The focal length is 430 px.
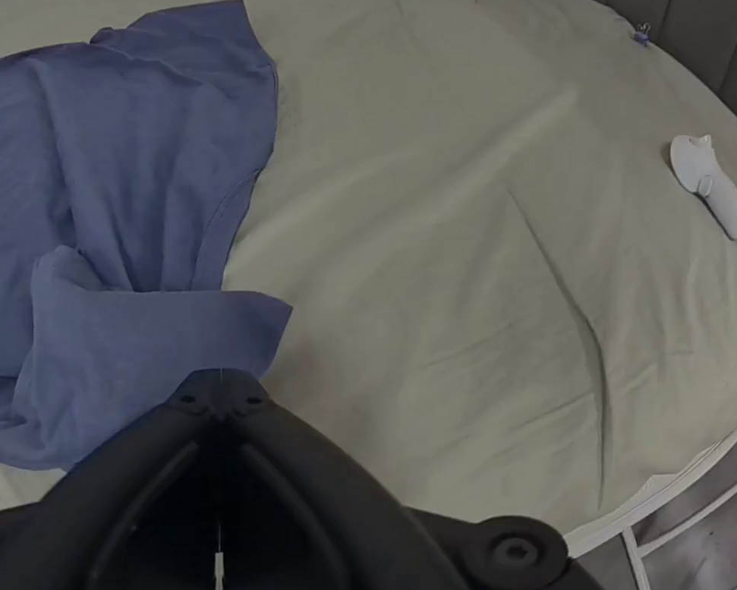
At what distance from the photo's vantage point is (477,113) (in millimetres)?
401

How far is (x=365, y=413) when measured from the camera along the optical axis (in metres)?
0.220

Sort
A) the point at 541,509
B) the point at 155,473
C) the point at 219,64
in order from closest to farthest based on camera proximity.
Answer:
the point at 155,473, the point at 541,509, the point at 219,64

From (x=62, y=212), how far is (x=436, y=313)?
259 mm

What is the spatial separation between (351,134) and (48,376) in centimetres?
29.5

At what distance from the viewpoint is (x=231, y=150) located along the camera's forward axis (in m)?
0.313

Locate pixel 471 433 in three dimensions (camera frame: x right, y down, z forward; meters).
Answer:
(0.057, 0.073, 0.225)

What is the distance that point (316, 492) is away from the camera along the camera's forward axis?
0.228 ft

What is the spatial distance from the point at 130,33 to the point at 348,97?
0.276 m

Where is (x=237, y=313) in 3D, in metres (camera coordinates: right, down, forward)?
(-0.057, 0.009, 0.186)

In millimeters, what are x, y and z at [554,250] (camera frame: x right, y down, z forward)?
(140, -26, 312)

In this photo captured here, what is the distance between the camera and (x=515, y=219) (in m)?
0.323

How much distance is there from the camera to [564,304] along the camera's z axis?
0.284m

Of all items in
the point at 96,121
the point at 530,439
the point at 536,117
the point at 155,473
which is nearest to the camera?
the point at 155,473

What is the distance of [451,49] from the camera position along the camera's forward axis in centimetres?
48.5

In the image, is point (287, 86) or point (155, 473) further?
point (287, 86)

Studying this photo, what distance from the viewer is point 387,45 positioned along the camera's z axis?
469 mm

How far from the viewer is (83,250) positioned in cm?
22.5

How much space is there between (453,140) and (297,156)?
0.143 meters

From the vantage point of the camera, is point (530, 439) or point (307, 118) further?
point (307, 118)

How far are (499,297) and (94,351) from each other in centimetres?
23.3

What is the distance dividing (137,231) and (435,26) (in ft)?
1.639

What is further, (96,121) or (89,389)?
(96,121)
